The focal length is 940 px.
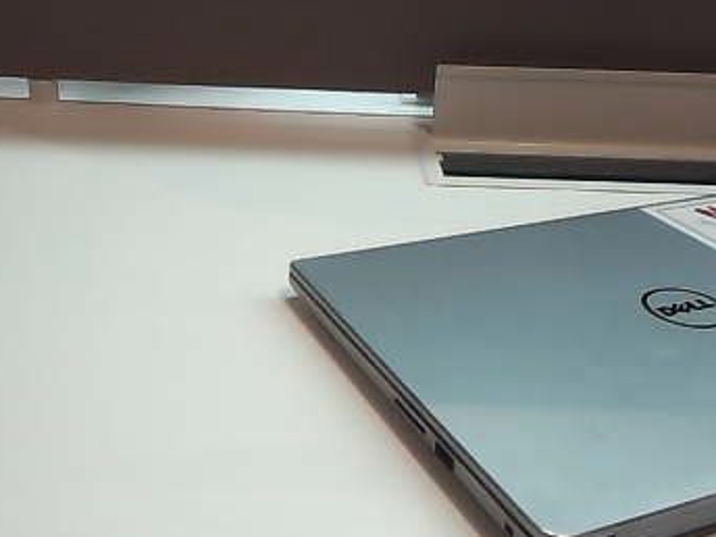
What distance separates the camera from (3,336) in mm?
455

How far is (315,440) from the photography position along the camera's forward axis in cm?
39.4

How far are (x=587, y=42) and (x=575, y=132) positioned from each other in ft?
0.233

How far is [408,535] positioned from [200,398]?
121 millimetres

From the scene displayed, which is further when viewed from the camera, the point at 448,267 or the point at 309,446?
the point at 448,267

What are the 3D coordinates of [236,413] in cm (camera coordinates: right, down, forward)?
(-5.3, 6.3, 40.9)

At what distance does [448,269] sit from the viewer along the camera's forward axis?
1.648ft

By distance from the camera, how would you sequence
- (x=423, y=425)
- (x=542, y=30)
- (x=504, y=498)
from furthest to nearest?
(x=542, y=30) → (x=423, y=425) → (x=504, y=498)

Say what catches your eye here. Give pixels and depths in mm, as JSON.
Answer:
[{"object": "laptop", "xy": [640, 373], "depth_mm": 418}]

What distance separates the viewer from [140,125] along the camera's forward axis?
756 millimetres

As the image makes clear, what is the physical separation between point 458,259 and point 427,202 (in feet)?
0.427

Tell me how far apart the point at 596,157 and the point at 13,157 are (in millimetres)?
439

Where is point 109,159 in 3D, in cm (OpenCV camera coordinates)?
(-18.1, -8.0, 68.3)

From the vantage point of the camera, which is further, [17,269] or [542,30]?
[542,30]

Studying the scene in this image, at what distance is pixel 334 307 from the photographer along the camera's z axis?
45.9 centimetres

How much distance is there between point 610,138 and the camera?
30.13 inches

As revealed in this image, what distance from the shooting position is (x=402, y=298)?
1.542ft

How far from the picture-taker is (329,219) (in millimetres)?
607
